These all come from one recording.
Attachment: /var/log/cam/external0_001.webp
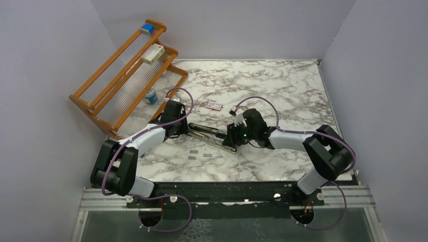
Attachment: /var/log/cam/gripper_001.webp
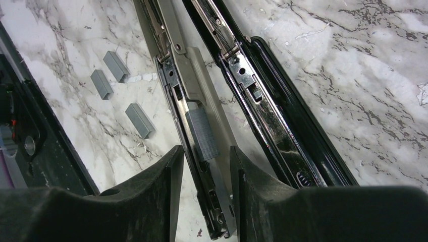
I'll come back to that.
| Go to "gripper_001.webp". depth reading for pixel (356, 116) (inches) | 5.1 |
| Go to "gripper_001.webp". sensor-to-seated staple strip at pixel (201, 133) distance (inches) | 5.7 |
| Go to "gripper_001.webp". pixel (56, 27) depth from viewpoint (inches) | 11.3 |
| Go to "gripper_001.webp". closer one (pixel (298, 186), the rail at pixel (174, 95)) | pixel (298, 186) |
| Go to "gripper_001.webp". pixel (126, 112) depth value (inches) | 8.5 |
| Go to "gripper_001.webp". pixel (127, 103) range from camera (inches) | 8.9 |
